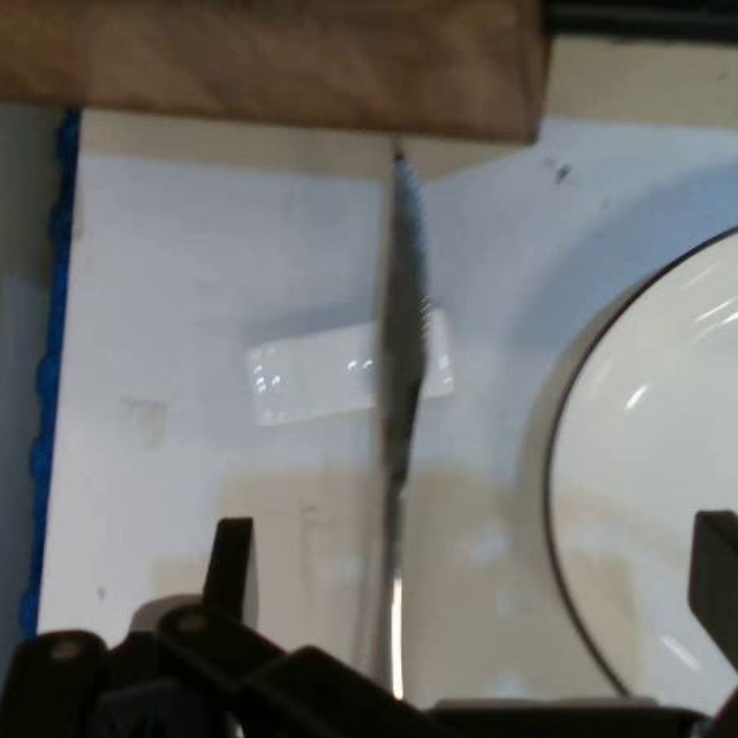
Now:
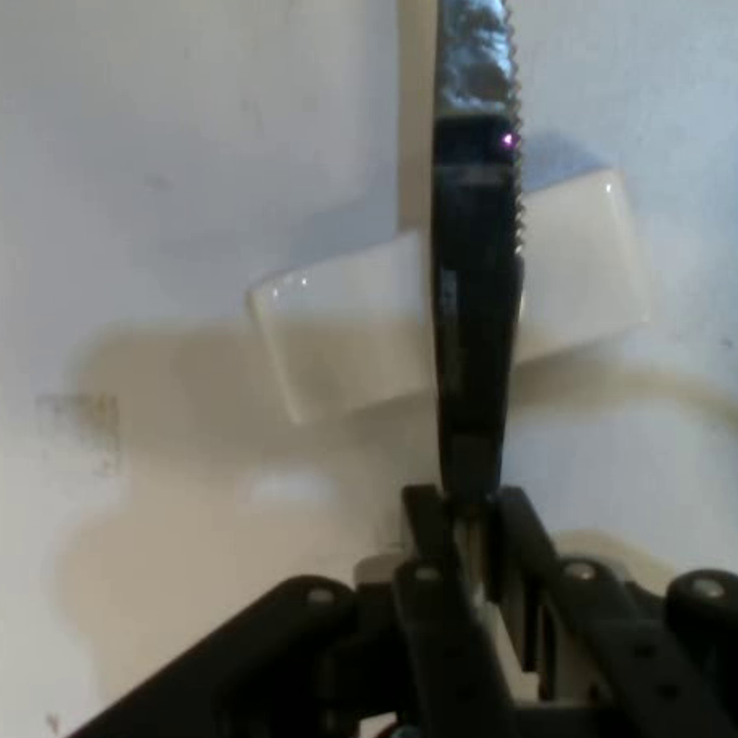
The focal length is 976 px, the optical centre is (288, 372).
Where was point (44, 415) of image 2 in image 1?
[124, 408]
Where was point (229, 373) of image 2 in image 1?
[229, 396]
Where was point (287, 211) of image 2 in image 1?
[273, 309]
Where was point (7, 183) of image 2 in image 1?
[125, 276]
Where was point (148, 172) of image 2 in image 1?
[201, 279]
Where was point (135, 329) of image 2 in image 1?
[181, 365]
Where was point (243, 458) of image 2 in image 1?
[230, 446]
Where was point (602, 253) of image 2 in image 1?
[427, 351]
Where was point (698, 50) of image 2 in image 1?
[497, 252]
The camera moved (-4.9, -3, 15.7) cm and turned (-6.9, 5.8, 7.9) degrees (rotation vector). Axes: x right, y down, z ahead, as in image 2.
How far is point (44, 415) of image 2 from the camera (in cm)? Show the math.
Match in image 1: (124, 408)
Lens distortion: small
With the camera's turn undone = (124, 408) rotated by (6.9, -5.8, -7.9) degrees = (19, 320)
Parallax in y = 320 - 415 = -95 px
Pixels from centre = 320 - 372 = -52 px
Depth = (focal length * move down - pixels from centre * move ahead) / parallax = (976 * (-3) - (-52) * 15.7) / (-95) = (-2928 - (-816.4)) / (-95) = -2111.6 / (-95) = 22.2 cm
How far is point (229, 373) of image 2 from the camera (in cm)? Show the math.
Match in image 1: (229, 396)
Lens distortion: small
With the camera's turn undone = (229, 396) rotated by (6.9, -5.8, -7.9) degrees = (124, 293)
Parallax in x = 124 - 229 = -105 px
Pixels from centre = 124 - 288 = -164 px
Depth = (focal length * move right - pixels from centre * move ahead) / parallax = (976 * (-4.9) - (-164) * 15.7) / (-105) = (-4782.4 - (-2574.8)) / (-105) = -2207.6 / (-105) = 21.0 cm
